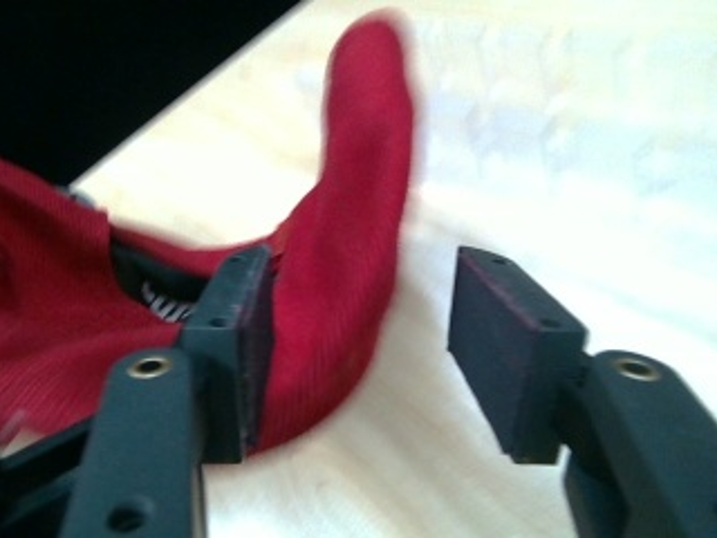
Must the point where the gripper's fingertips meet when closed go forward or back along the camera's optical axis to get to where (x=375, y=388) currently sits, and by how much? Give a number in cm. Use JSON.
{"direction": "forward", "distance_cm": 11.7}

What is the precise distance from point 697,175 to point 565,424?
22.3 centimetres

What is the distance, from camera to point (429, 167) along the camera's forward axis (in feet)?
1.010

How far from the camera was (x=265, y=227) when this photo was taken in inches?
12.74

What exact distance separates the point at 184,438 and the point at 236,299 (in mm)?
30

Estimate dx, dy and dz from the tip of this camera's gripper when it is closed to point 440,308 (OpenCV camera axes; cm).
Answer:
(3.9, 1.3, 13.2)

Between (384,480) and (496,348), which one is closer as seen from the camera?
(496,348)

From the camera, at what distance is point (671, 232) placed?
0.229m

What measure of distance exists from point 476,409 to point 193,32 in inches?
28.09

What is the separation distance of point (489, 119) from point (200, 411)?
293 millimetres

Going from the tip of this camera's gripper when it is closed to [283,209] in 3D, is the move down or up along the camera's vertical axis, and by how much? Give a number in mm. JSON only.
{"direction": "up", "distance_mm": 47}

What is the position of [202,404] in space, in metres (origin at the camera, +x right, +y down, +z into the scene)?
(-0.023, 0.020, 0.070)

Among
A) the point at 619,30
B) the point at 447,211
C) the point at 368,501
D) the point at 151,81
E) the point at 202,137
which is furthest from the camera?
the point at 151,81

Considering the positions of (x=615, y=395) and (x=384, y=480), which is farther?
(x=384, y=480)

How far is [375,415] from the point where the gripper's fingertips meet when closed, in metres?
0.124

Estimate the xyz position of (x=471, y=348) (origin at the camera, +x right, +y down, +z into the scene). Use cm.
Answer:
(2.2, 1.6, 9.7)

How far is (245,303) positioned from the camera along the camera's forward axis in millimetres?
81

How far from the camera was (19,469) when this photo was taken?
0.061 m

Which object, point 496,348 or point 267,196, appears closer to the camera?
point 496,348

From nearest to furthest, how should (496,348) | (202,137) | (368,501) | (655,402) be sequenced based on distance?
(655,402) < (496,348) < (368,501) < (202,137)

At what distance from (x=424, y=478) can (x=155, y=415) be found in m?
0.164

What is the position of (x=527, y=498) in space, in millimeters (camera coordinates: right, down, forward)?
(62, 85, 184)

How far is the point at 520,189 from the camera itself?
273 millimetres

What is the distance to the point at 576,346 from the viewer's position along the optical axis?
75 mm

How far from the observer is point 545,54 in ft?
1.113

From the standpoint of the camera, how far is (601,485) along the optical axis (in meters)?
0.068

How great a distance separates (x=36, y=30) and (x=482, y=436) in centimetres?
76.6
